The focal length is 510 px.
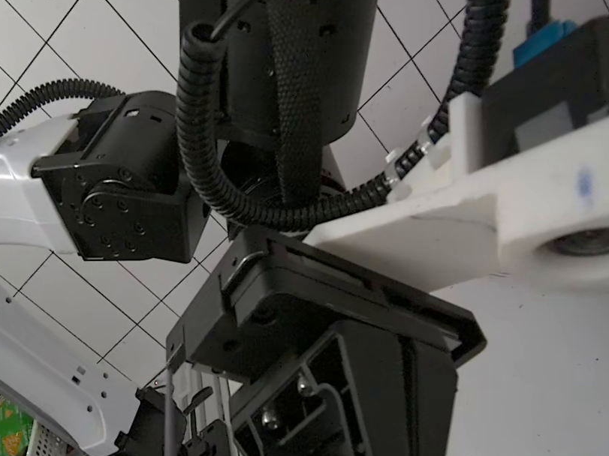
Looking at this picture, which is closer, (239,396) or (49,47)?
(239,396)

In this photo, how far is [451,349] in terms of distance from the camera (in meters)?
0.19

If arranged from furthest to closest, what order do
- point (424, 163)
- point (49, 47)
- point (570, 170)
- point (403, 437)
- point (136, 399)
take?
point (49, 47), point (136, 399), point (424, 163), point (403, 437), point (570, 170)

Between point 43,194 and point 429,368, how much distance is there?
0.19 metres

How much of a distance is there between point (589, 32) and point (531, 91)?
0.01 meters

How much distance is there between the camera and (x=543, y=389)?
412 mm

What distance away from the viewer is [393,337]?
0.16 meters

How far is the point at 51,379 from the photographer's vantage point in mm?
375

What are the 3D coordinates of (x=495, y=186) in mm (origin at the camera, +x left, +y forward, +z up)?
(-42, 136, 8)

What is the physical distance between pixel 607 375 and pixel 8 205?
39.8 centimetres

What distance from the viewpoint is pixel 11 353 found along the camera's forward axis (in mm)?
354

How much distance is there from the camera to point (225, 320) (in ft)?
0.51

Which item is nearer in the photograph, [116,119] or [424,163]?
[424,163]

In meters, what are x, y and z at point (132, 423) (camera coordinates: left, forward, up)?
(0.154, 0.419, -0.165)

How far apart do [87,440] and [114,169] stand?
28.7 cm

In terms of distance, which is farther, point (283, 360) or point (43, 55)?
point (43, 55)

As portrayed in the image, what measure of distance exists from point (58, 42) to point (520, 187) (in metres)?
0.59

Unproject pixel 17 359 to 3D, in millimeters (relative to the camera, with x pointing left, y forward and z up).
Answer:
(230, 358, -98)

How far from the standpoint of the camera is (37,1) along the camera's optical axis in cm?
55.7

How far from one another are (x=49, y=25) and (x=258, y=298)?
56.3cm

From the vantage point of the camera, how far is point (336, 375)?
0.15 metres

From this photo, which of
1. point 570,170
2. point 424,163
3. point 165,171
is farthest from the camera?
point 165,171

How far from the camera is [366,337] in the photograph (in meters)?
0.16
